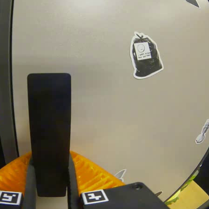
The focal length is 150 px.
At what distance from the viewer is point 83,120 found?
0.139 m

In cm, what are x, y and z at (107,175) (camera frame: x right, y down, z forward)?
(0.6, 5.8, 9.9)

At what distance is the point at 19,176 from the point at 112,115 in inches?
3.97

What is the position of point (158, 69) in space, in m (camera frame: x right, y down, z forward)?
(0.060, -0.040, 0.152)

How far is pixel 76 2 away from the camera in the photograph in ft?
0.354

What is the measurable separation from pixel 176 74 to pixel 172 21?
7.2cm

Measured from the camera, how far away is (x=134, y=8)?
5.01 inches

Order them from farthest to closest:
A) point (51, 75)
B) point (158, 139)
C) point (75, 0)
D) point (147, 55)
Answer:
point (158, 139) → point (147, 55) → point (75, 0) → point (51, 75)

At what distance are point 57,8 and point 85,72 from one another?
0.236 feet

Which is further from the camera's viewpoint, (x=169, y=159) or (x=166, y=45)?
(x=169, y=159)

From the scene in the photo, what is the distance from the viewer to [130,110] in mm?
153

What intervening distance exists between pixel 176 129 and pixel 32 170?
17.7 centimetres

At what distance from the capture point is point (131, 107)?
0.501 ft

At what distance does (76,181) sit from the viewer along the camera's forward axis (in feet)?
0.297

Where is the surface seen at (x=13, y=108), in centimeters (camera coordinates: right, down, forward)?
(-7.8, 0.6, 11.6)

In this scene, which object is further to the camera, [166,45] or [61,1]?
[166,45]

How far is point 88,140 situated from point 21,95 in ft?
0.264

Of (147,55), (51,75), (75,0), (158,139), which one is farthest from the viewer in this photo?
(158,139)

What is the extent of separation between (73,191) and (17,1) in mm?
177

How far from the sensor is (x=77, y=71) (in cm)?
12.5

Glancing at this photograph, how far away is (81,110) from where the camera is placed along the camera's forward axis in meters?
0.136

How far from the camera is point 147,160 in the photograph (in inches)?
7.39
